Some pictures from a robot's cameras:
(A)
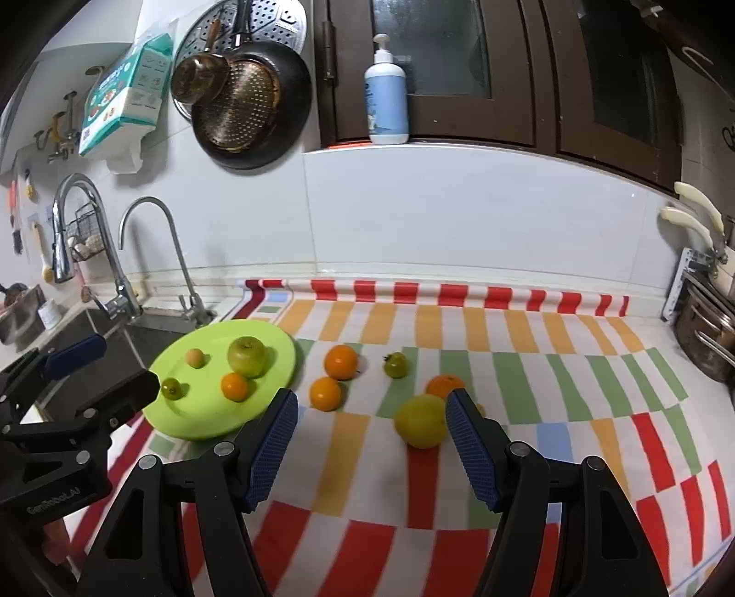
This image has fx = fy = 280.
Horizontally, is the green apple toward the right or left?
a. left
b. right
a. left
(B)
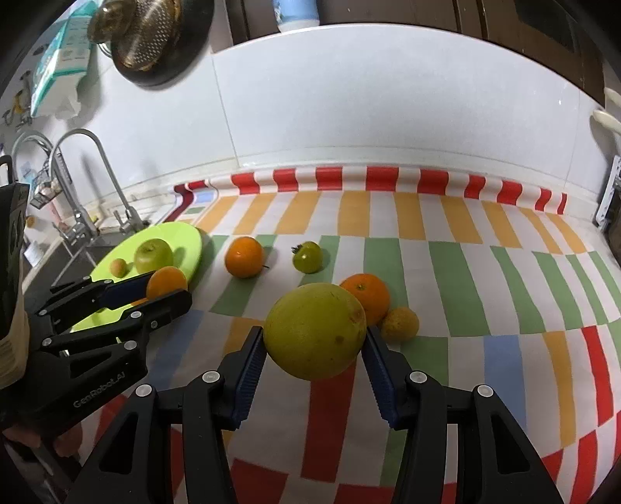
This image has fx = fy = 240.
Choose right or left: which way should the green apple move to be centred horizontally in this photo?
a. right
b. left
a. right
